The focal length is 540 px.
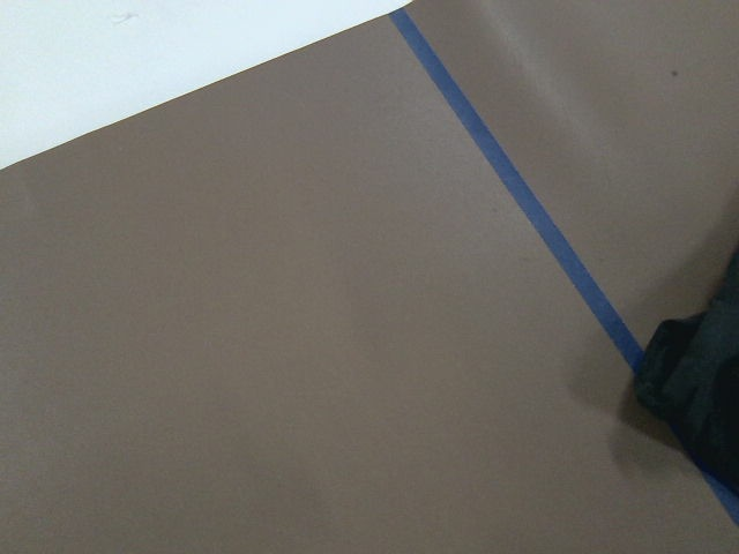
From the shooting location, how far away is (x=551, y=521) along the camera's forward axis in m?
0.231

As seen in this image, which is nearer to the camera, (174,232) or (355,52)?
(174,232)

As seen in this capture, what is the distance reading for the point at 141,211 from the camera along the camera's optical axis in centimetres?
28.4

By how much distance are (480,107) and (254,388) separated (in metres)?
0.195

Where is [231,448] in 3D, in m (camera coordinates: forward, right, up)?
(0.243, -0.063, -0.076)

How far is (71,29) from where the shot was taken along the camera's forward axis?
454mm

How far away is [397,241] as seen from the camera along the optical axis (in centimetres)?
27.6

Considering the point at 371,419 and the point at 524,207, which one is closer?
the point at 371,419

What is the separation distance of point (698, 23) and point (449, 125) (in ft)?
0.554

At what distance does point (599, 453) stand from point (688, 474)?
0.129ft

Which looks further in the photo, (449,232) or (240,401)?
(449,232)

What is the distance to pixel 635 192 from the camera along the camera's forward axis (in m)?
0.284

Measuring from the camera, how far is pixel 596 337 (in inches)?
10.16

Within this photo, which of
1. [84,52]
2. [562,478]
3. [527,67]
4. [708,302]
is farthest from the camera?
[84,52]

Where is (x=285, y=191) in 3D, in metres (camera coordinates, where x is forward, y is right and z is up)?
(0.287, -0.045, 0.048)

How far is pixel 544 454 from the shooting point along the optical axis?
24.1 cm

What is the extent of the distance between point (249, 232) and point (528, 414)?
16.4 centimetres

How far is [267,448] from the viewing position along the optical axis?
24.3 centimetres

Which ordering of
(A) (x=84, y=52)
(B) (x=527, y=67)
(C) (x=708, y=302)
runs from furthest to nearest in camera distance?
(A) (x=84, y=52) → (B) (x=527, y=67) → (C) (x=708, y=302)

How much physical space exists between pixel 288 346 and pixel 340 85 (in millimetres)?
154

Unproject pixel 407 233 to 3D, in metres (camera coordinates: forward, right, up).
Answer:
(0.278, 0.019, 0.024)

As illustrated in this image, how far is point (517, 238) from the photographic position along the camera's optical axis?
0.276 metres

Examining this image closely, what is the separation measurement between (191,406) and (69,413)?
0.185ft
